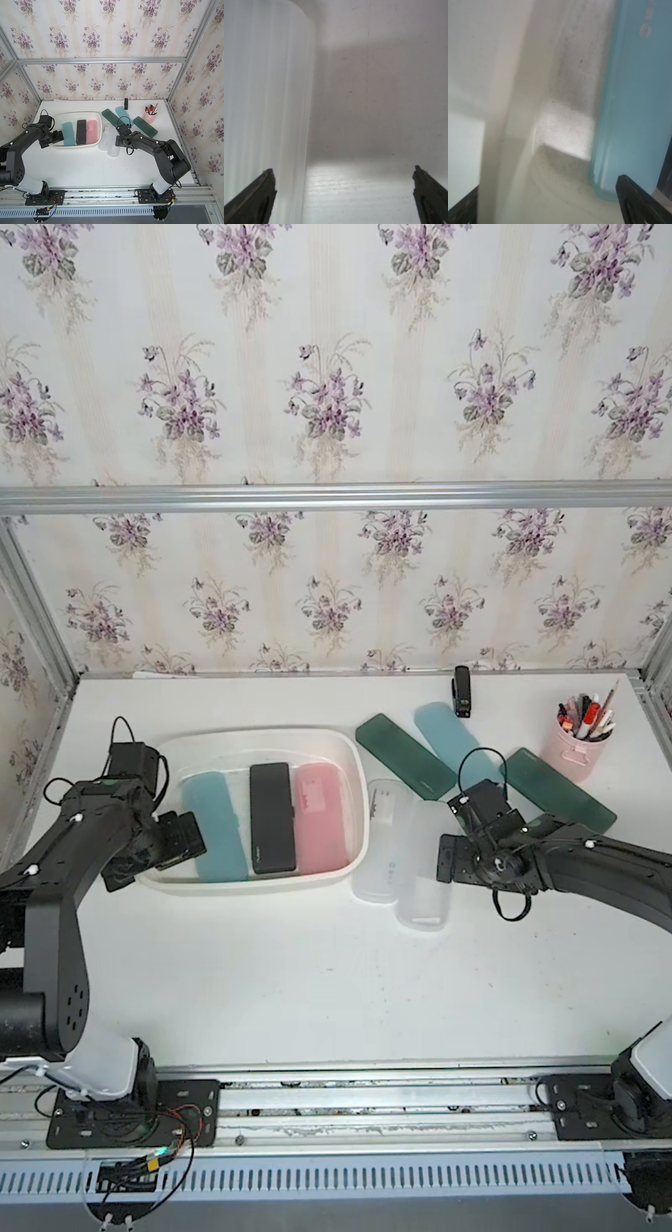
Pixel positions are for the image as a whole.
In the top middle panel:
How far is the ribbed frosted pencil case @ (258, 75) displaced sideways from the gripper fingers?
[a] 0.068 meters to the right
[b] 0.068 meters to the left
b
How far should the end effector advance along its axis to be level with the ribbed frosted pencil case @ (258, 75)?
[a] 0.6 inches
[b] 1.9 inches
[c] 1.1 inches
b
